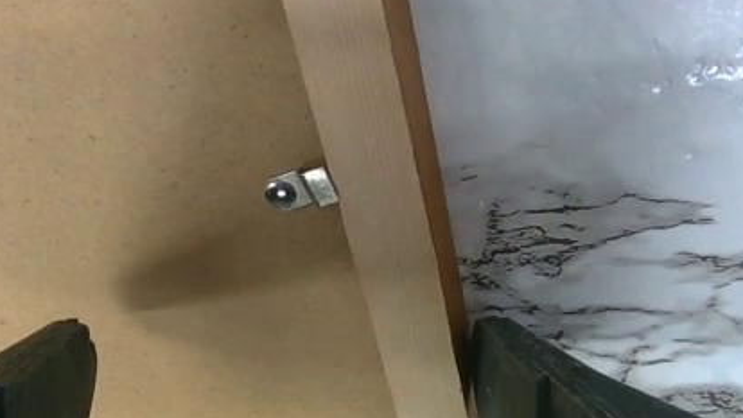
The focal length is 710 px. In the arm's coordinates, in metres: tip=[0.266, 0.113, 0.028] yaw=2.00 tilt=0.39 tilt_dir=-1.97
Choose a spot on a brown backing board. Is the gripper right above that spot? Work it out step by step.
Brown backing board: pixel (20, 95)
Where the gripper would land: (295, 305)
Error right in the picture ≈ -0.058 m
Error up in the picture ≈ 0.044 m
Picture right, in the arm's axes = (cos(yaw), sin(yaw)) = (cos(2.00), sin(2.00)) = (-0.416, 0.909)
Picture up, in the arm's axes = (-sin(yaw), cos(yaw)) = (-0.909, -0.416)
Move = error right × picture right + error up × picture up = -0.058 × (-0.416, 0.909) + 0.044 × (-0.909, -0.416) = (-0.016, -0.071) m
Target = tip + move = (0.266, 0.113) + (-0.016, -0.071) = (0.250, 0.042) m
Length of the move = √((-0.016)² + (-0.071)²) = 0.073 m
Lined up (within 0.02 m)? 0.073 ≥ 0.02, so no
